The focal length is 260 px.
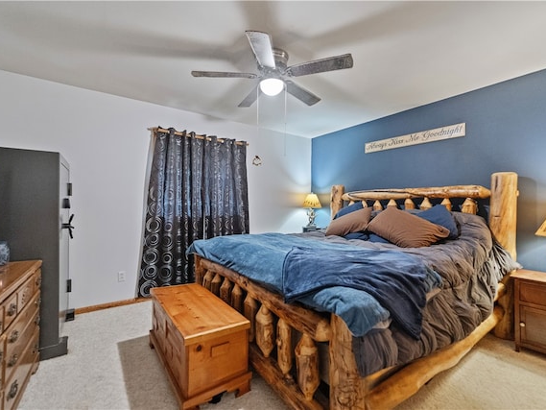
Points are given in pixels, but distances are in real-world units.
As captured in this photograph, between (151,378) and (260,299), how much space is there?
93 cm

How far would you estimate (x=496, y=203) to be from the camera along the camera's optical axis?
247 centimetres

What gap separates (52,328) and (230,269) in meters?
1.40

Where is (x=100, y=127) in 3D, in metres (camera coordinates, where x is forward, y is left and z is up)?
(2.83, 1.95, 0.88)

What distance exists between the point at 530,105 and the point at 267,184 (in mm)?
3115

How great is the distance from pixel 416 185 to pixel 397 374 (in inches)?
102

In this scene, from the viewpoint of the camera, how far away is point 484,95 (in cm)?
274

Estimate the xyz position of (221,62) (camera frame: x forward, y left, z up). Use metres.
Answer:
(2.27, 0.46, 1.26)

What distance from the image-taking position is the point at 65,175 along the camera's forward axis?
2253 mm

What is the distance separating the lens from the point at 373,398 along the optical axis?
1.14m

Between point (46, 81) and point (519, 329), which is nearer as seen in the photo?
point (519, 329)

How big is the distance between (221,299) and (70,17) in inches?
88.8

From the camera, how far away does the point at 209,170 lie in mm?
3496

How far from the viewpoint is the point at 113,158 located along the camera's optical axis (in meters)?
2.92

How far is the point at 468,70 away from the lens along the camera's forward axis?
2.41 m

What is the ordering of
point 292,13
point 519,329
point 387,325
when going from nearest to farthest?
1. point 387,325
2. point 292,13
3. point 519,329

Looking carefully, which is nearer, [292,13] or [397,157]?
[292,13]

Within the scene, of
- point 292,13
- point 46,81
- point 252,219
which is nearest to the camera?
point 292,13

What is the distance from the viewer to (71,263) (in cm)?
265

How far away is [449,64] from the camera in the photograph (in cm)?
232

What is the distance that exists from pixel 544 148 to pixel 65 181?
4312mm

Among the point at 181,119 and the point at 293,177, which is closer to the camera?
the point at 181,119

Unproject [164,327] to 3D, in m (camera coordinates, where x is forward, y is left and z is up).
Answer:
(1.74, 0.75, -0.84)
